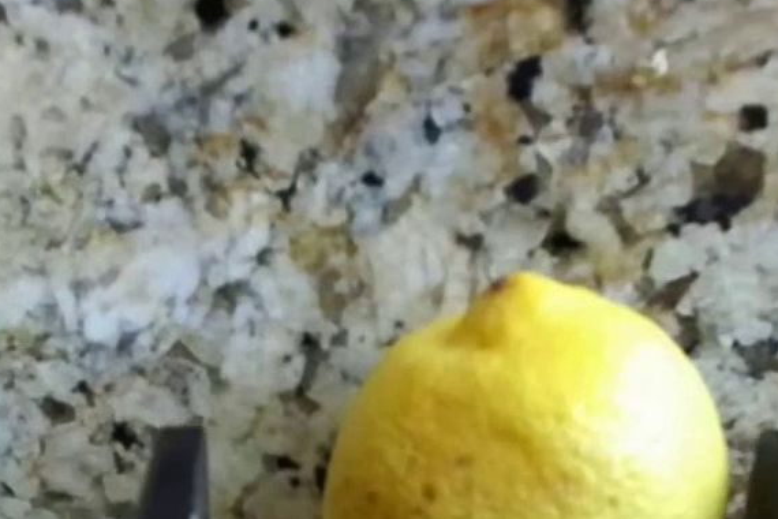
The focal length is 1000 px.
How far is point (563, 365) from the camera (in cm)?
14.5
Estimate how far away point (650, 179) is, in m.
0.18
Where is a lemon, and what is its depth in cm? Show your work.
Position in the image: (527, 480)
Opposite edges: (326, 475), (729, 475)
Size in the image = 729 - 326 = 403 px
Real size ≈ 6.1 cm
Depth = focal length · real size / size in the image = 1000 · 6.1 / 403 = 15.1 cm
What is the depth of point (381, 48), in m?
0.18
